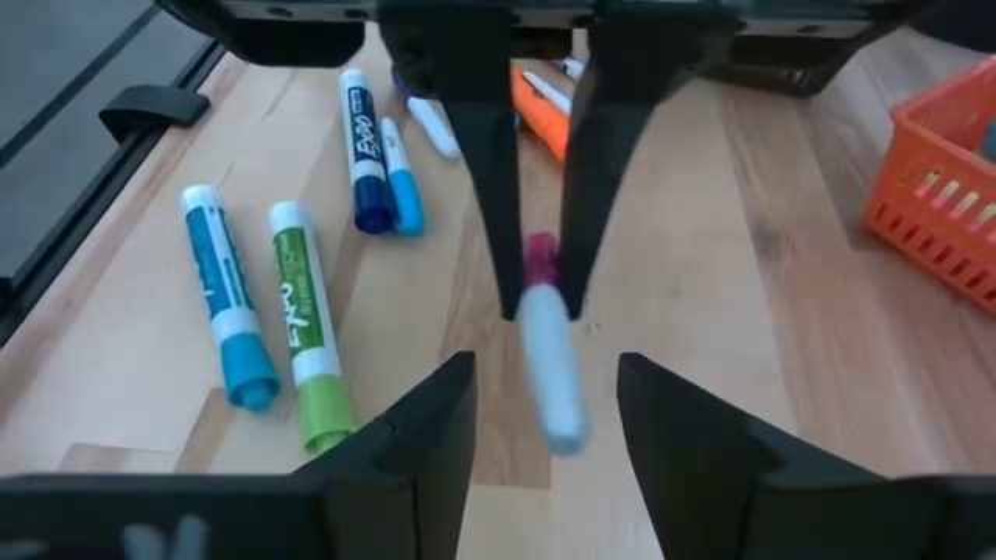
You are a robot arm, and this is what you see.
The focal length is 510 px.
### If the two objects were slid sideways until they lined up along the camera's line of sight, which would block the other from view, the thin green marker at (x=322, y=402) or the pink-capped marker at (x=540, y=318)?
the pink-capped marker

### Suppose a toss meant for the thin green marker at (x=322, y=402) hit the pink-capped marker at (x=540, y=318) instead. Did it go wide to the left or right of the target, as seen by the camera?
right

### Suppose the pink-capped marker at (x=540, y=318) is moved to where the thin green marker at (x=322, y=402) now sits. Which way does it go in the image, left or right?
left

